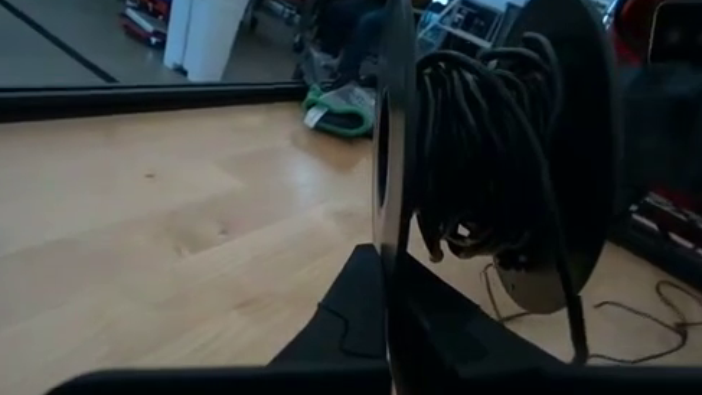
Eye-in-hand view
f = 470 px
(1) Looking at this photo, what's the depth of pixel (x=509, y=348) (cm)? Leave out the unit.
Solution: 6.3
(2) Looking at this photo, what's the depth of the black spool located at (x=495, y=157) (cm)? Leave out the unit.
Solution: 9.9
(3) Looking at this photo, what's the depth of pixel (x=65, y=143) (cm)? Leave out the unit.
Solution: 31.4
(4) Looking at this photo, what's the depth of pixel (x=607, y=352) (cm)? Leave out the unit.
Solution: 33.2
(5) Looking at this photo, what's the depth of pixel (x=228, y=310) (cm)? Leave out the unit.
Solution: 23.8
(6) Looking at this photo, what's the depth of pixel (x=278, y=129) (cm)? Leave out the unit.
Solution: 46.7
